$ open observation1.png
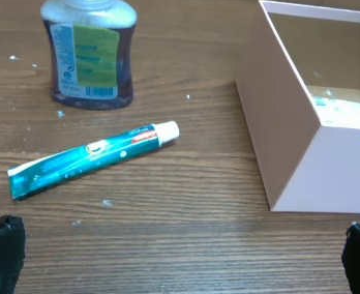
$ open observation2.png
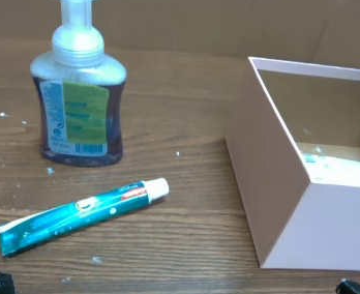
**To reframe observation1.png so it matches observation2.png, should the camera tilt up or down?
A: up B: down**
A

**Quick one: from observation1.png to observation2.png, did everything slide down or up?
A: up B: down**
B

